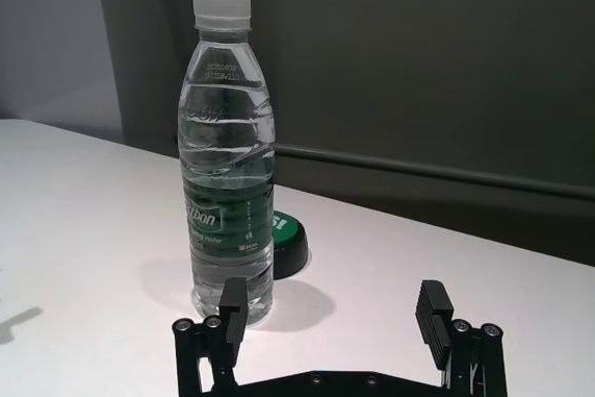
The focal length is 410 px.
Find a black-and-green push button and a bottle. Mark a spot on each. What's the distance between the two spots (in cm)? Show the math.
Black-and-green push button: pixel (290, 245), depth: about 38.8 cm
Bottle: pixel (226, 116), depth: about 24.6 cm
Gap across the image: about 8.6 cm
Depth gap = 38.8 - 24.6 = 14.2 cm
Straight-line distance = sqrt(gap across the image^2 + depth gap^2) = sqrt(8.6^2 + 14.2^2) = 16.6 cm
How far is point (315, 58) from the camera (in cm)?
86.2
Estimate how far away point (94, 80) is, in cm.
65.4
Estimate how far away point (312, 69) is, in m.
0.874
